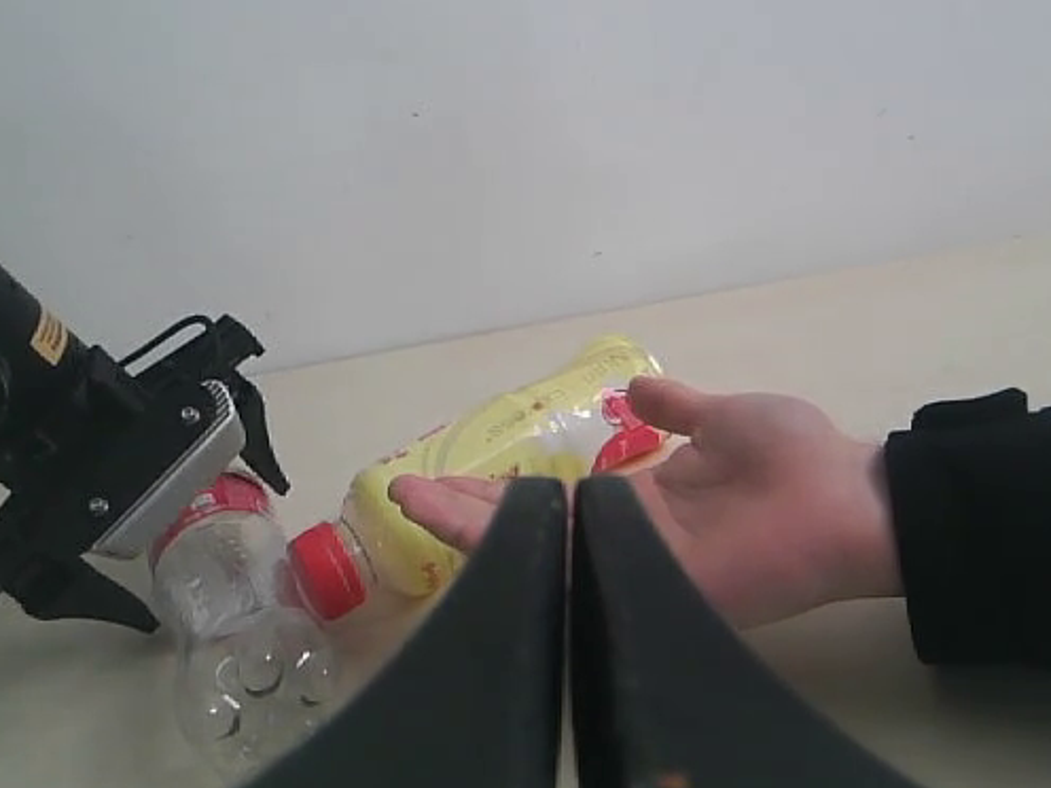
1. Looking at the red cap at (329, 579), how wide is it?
approx. 2.3 cm
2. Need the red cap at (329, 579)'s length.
approx. 3.9 cm
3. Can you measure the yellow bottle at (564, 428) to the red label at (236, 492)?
approx. 15.3 cm
